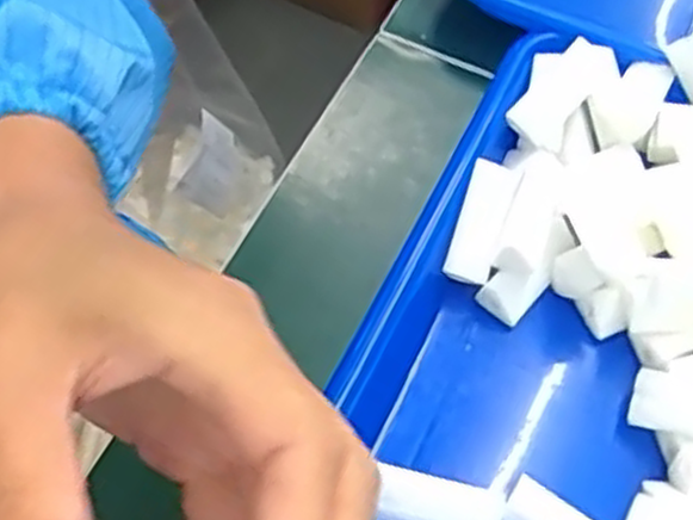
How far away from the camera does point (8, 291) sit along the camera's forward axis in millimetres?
213

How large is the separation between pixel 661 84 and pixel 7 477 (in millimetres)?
290

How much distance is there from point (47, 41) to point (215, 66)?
73.4cm

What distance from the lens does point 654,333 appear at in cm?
32.1

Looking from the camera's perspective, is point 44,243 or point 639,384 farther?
point 639,384

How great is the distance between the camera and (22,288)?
0.21 m

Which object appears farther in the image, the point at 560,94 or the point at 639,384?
the point at 560,94

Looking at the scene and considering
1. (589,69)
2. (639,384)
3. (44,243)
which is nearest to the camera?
(44,243)

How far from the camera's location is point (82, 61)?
0.28 m

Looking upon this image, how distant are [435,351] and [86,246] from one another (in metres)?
0.15

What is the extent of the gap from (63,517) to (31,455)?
15 mm

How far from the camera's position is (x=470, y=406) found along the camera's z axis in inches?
12.83

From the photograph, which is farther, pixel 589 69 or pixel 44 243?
pixel 589 69

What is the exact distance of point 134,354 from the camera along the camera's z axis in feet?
0.69

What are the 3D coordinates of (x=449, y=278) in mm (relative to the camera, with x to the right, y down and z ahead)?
(40, 7, 347)

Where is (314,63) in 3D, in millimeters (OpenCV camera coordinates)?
(-49, -314, 1411)

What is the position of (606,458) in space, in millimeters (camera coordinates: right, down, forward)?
(93, 70, 319)

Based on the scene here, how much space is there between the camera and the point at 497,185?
338 millimetres

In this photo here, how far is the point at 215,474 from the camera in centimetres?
24.8

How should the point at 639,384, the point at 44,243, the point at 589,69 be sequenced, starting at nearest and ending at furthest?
the point at 44,243 → the point at 639,384 → the point at 589,69

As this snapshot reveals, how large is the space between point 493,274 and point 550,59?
10.5 centimetres

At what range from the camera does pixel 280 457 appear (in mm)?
192
